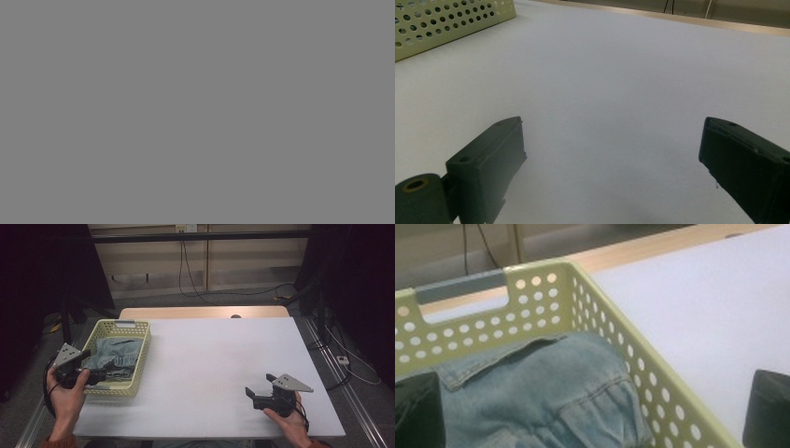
real distance the spot at pixel [486, 337] to the jeans at pixel [541, 413] - 13.8 cm
the spot at pixel [606, 315]/the jeans at pixel [541, 413] closer to camera - The jeans at pixel [541, 413]
range the spot at pixel [403, 280] to the spot at pixel [709, 241] - 153.5 cm
